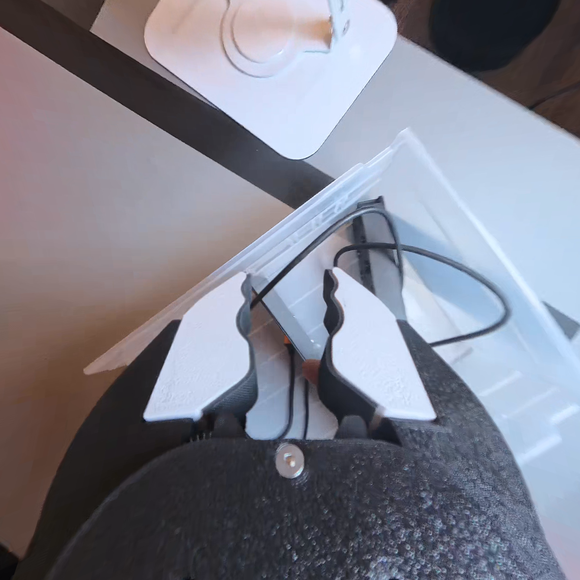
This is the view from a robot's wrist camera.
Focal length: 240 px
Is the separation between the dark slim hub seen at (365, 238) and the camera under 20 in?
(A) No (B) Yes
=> B
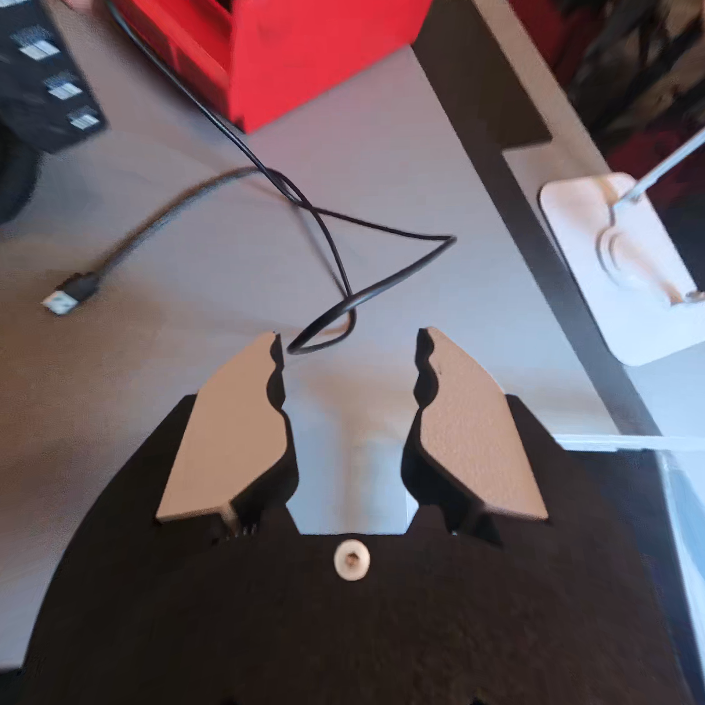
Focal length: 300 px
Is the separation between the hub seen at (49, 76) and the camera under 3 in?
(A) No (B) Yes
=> A
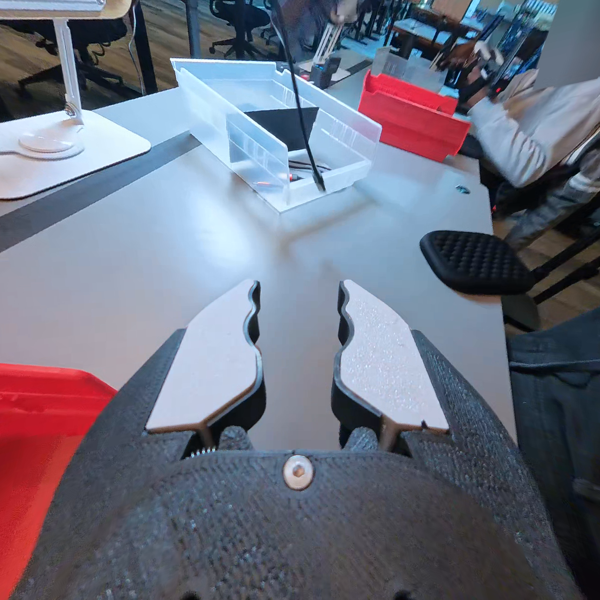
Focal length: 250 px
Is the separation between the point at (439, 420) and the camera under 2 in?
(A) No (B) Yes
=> A
